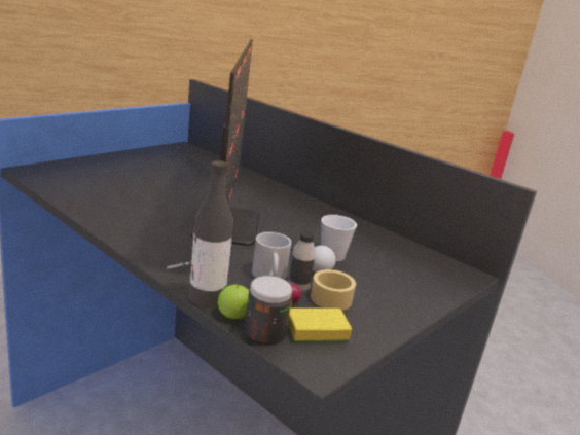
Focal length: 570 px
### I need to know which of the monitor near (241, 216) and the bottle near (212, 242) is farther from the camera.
the monitor

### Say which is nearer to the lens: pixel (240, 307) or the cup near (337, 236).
pixel (240, 307)

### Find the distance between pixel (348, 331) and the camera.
111.2 cm

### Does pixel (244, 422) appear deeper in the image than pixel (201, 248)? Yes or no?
yes

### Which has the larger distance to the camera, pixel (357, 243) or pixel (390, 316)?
pixel (357, 243)

